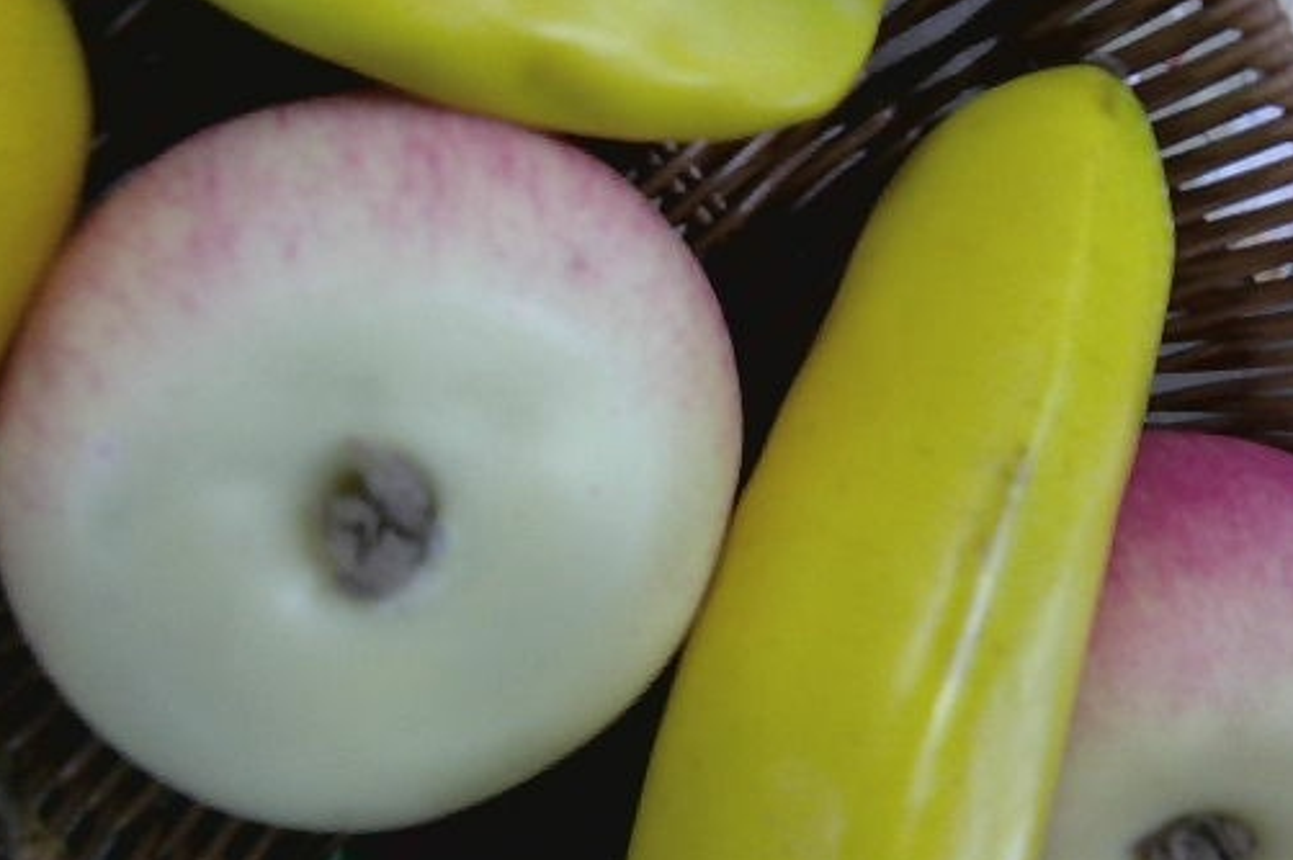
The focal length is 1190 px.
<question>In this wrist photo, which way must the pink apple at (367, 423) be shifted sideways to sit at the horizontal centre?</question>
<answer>right</answer>
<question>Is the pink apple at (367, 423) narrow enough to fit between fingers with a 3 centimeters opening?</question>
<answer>No.</answer>
